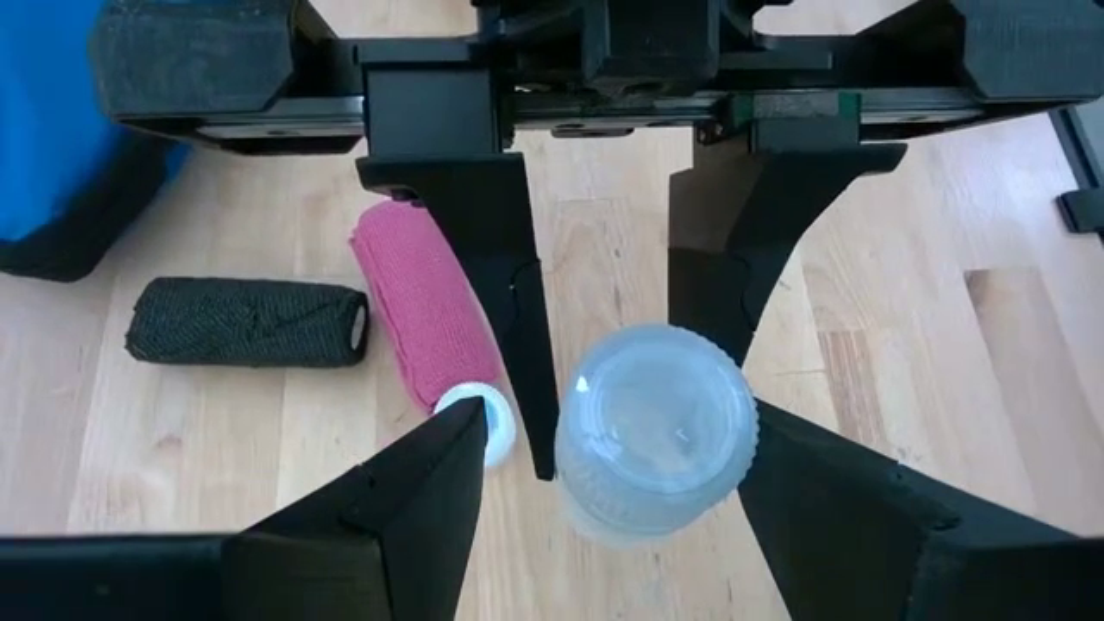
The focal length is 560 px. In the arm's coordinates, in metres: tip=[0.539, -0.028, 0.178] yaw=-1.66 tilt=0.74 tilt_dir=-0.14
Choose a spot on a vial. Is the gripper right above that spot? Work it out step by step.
Vial: pixel (656, 430)
Spot straight below the gripper: (608, 413)
Offset right in the picture ≈ 0.004 m
Offset up in the picture ≈ -0.008 m
Picture right, in the arm's axes = (cos(yaw), sin(yaw)) = (cos(-1.66), sin(-1.66)) = (-0.089, -0.996)
Picture up, in the arm's axes = (-sin(yaw), cos(yaw)) = (0.996, -0.089)
Move = offset right × picture right + offset up × picture up = 0.004 × (-0.089, -0.996) + (-0.008) × (0.996, -0.089) = (-0.008, -0.003) m
New position = tip + move = (0.539, -0.028) + (-0.008, -0.003) = (0.531, -0.031) m
Distance to move = √((-0.008)² + (-0.003)²) = 0.009 m
Lined up (within 0.02 m)? 0.009 < 0.02, so yes
